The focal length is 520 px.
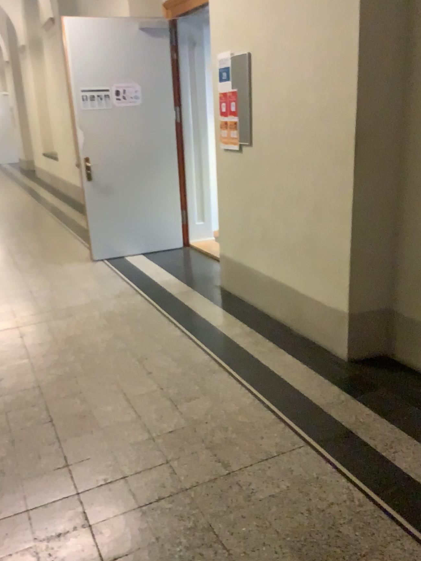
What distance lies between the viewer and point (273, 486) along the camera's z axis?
7.03 ft

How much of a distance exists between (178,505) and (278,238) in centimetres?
203

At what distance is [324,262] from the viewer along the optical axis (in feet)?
10.4

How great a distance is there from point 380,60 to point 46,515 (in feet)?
8.55

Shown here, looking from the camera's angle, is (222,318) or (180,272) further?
(180,272)

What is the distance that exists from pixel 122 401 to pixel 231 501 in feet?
3.11

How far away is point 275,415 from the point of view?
262 centimetres

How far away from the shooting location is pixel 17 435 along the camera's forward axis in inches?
101

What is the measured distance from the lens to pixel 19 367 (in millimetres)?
3235

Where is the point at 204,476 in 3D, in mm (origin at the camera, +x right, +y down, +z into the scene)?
(-23, 826, 2216)

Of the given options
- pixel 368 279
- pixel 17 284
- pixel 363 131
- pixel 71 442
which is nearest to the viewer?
pixel 71 442

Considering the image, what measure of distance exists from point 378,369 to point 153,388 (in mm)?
1296

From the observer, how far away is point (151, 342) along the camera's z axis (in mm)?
3506

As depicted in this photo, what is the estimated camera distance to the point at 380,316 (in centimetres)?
312

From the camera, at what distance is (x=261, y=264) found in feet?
12.7

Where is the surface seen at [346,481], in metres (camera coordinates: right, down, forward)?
(0.56, 0.82, 2.15)

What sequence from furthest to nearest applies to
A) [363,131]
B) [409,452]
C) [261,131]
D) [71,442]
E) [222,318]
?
[222,318] > [261,131] > [363,131] > [71,442] > [409,452]

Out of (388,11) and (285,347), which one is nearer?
(388,11)

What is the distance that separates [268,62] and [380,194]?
1176mm

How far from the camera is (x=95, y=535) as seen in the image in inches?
76.3

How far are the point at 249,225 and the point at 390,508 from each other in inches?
92.3

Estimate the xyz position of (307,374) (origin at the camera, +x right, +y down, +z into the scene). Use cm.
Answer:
(55, 54, 300)

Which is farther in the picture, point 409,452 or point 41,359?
point 41,359
